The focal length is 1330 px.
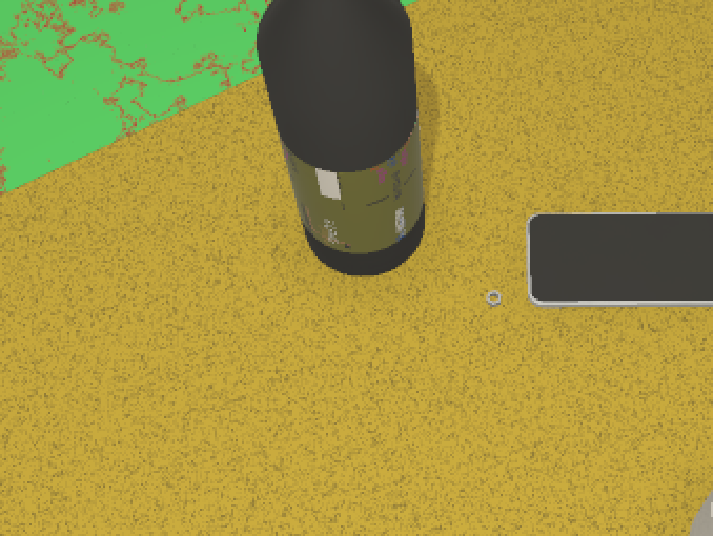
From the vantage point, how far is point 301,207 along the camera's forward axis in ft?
2.935

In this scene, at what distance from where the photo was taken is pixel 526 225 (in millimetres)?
950

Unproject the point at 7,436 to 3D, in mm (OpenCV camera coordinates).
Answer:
(-237, 115, 923)

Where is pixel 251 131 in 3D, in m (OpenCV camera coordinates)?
(-0.078, -0.102, 1.007)

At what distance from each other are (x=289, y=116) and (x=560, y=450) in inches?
11.68

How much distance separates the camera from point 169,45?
84.09 inches

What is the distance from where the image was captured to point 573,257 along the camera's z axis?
3.070 ft

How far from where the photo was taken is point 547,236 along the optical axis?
37.16 inches

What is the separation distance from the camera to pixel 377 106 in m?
0.753

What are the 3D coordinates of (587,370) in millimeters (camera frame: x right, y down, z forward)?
(159, 71, 909)

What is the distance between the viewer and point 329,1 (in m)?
0.701

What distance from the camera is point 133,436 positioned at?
916 mm

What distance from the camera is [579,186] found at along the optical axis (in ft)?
3.175
